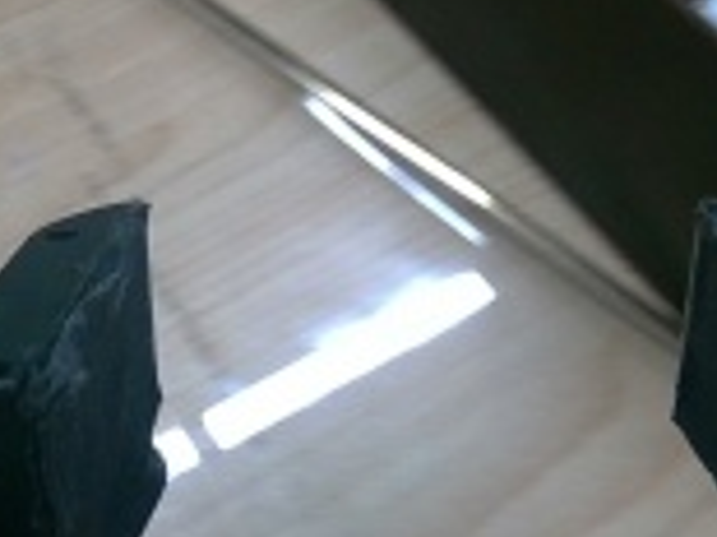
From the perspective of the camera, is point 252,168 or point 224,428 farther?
point 252,168

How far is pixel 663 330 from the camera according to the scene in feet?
0.652

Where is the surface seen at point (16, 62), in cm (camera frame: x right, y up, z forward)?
(-8.1, 4.9, 23.9)

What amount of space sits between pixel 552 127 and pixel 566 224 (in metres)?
0.021

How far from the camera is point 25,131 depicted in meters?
0.226

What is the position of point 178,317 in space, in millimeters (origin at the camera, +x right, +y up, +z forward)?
(-36, -10, 200)

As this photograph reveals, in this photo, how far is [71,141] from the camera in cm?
22.5

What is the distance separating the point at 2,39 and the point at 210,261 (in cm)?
8.5

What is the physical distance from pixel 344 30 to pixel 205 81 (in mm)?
37

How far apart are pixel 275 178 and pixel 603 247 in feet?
0.235

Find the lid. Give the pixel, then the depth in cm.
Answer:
(76, 141), 22.5 cm

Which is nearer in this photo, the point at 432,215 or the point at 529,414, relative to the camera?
the point at 529,414

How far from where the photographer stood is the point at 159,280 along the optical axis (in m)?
0.205

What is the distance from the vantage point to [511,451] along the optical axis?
0.605 ft

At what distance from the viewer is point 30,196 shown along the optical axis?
216 mm

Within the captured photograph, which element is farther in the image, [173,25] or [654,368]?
[173,25]

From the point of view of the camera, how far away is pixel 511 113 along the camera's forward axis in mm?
223

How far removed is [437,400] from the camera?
0.190 m
